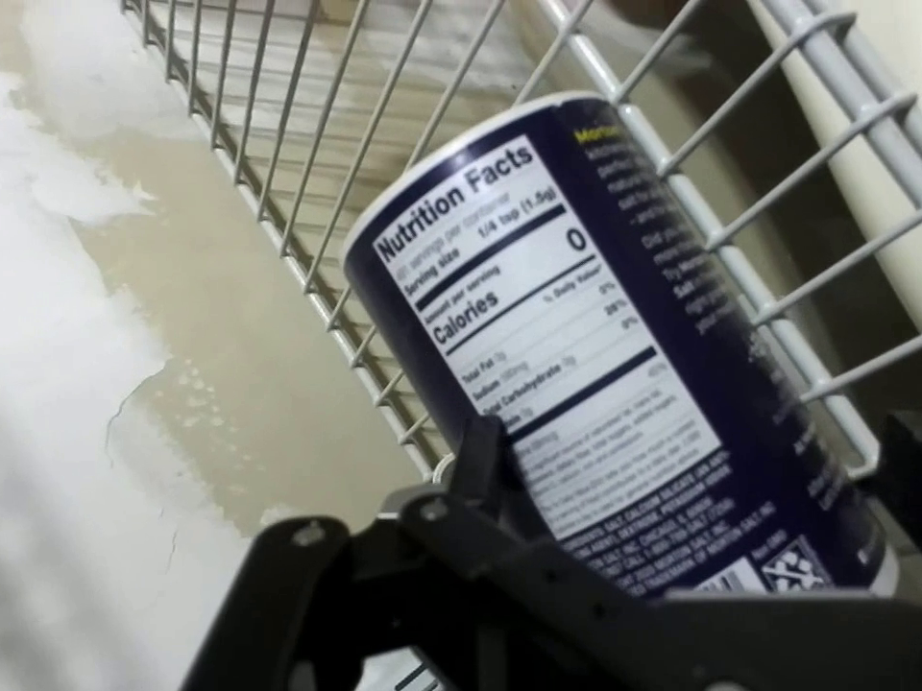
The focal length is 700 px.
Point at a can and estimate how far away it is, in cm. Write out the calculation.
Pixel: (541, 284)
Edge pixels: (518, 462), (747, 320)
Size in the image = sqrt((747 - 518)**2 + (462 - 320)**2) = 269 px
Physical size ~ 6.3 cm
Depth = focal length * physical size / size in the image = 700 * 6.3 / 269 = 16.4 cm
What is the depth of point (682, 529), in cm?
14.3
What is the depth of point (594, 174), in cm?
15.8
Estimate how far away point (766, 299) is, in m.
0.196
